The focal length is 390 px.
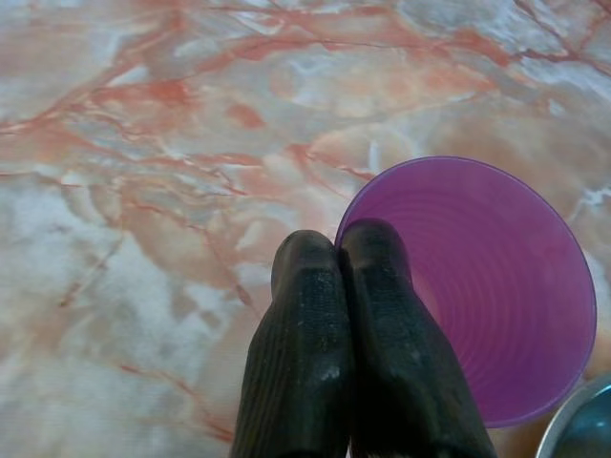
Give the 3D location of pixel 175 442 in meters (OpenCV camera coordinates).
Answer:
(-0.055, 0.089, 0.160)

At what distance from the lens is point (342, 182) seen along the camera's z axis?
0.250 meters

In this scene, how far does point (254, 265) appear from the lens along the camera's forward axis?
0.208m

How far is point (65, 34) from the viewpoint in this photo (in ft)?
0.915

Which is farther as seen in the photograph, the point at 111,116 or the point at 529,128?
the point at 529,128

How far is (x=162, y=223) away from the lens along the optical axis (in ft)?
0.694

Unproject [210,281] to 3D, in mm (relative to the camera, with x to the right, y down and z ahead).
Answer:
(-50, 28, 199)

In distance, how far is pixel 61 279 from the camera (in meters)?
0.186

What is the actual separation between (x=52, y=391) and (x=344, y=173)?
0.191 meters

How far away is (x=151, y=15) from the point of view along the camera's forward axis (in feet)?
1.014

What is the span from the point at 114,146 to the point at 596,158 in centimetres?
35.9

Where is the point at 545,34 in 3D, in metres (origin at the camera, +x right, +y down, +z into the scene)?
(0.256, -0.207, 0.418)

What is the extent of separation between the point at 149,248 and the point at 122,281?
0.021 m

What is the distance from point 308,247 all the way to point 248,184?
15.3cm

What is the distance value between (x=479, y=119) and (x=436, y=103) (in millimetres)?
37

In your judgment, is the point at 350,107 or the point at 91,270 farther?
the point at 350,107

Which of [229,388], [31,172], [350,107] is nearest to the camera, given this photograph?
[229,388]

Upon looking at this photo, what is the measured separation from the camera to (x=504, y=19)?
1.372ft

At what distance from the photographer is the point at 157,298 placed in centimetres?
18.9

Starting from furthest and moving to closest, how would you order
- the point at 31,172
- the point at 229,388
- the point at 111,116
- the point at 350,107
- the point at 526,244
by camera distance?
the point at 350,107, the point at 111,116, the point at 31,172, the point at 229,388, the point at 526,244

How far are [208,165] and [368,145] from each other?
0.110 m

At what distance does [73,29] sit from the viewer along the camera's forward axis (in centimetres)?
28.4

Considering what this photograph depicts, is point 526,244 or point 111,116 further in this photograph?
point 111,116
